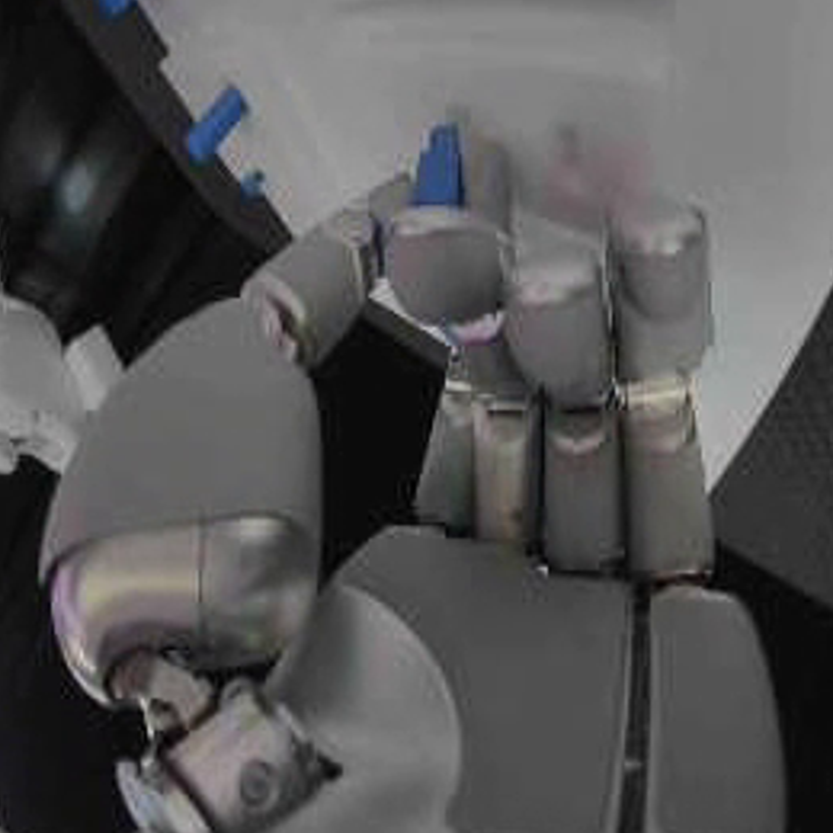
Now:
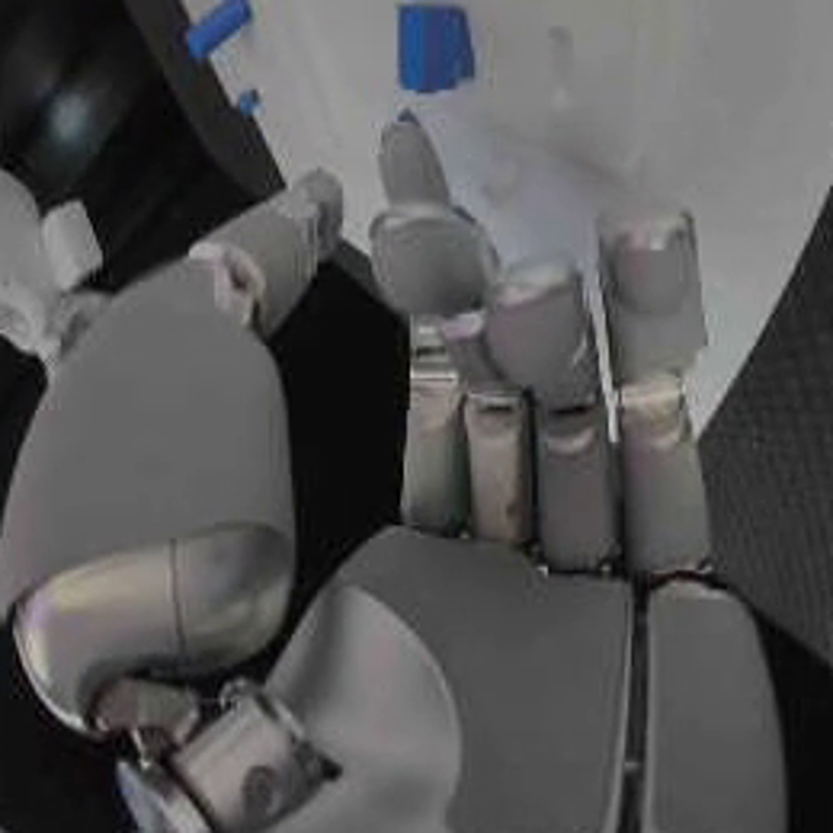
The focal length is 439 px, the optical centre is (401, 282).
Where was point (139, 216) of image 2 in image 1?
[155, 284]
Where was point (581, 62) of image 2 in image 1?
[592, 154]
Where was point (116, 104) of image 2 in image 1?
[120, 186]
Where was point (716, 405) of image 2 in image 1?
[748, 429]
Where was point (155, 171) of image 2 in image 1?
[166, 238]
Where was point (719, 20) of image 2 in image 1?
[730, 102]
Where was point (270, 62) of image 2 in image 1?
[273, 149]
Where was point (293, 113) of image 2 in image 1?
[301, 194]
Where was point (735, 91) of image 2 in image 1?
[748, 165]
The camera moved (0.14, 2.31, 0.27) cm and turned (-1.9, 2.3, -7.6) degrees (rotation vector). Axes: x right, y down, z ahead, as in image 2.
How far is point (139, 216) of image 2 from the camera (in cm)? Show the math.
Same point in image 1: (155, 284)
Lens distortion: too large to triangulate
Estimated depth ~ 125.7 cm
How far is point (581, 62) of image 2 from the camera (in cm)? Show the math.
Same point in image 1: (592, 154)
Lens distortion: too large to triangulate
Estimated depth ~ 10.6 cm
